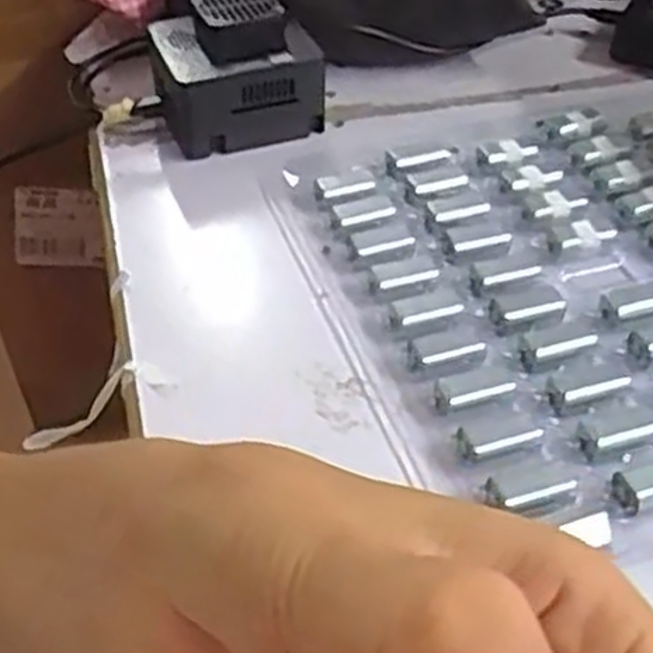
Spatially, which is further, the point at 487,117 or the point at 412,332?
the point at 487,117

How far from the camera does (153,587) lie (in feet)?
0.562

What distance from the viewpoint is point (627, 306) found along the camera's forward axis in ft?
1.307

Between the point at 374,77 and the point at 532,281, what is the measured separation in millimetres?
205

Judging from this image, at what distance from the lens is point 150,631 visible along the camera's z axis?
17.2 centimetres

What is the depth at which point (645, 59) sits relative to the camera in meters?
0.570

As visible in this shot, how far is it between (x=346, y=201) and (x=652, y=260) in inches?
5.41

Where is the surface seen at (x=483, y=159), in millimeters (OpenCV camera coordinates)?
(77, -82, 479)

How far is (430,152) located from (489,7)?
0.104 metres

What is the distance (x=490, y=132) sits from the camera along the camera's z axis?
1.627 feet

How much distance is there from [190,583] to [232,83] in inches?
13.82

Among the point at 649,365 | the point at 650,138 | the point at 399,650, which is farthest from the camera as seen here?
the point at 650,138

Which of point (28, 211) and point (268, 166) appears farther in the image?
point (28, 211)

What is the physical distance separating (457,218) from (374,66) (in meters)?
0.157

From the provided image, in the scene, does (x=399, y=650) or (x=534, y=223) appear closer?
(x=399, y=650)

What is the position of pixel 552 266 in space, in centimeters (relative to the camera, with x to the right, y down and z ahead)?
(9.7, -2.6, 42.0)

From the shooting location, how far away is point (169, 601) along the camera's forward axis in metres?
0.169

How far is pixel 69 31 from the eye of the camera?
1.897 ft

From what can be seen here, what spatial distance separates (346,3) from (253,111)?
9.4 cm

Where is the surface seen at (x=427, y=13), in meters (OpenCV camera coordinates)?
(0.055, -0.171, 0.534)

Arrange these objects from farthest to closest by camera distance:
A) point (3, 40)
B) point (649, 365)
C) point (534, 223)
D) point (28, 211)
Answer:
point (28, 211)
point (3, 40)
point (534, 223)
point (649, 365)

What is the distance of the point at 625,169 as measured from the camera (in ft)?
1.539

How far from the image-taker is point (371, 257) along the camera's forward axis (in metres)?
0.420
